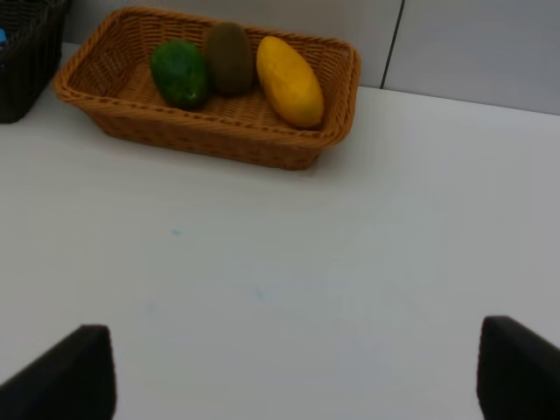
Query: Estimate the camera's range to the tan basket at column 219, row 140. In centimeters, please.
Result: 54 cm
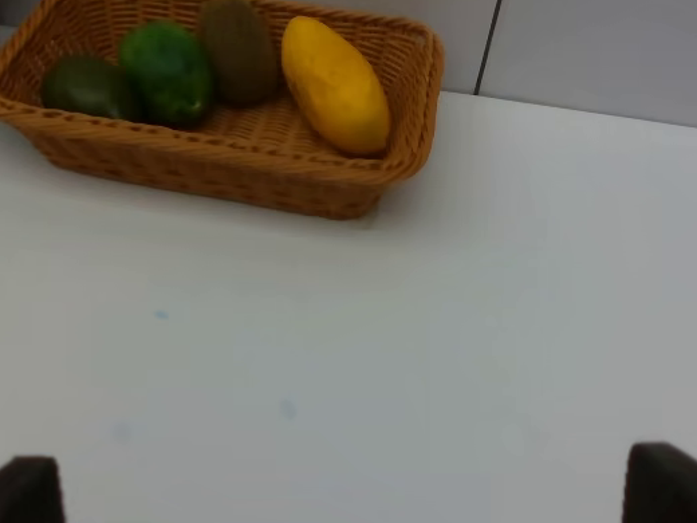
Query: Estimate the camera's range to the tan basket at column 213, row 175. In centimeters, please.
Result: 54 cm
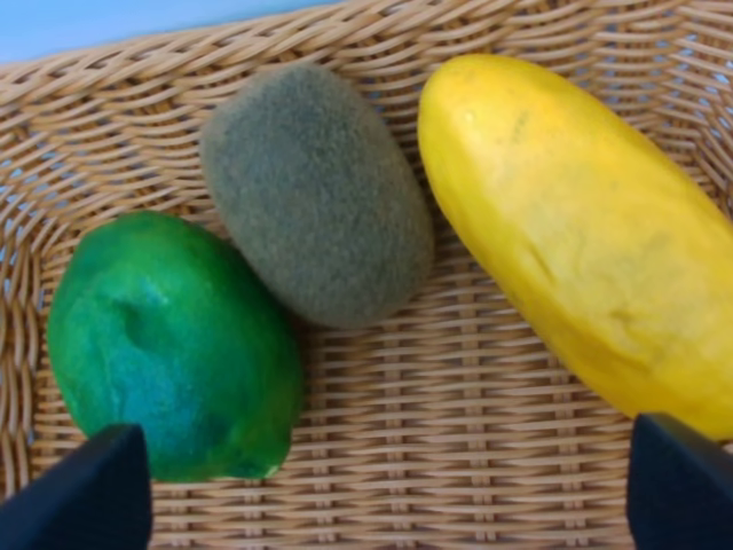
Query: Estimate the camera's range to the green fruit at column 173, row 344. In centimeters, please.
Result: 18 cm
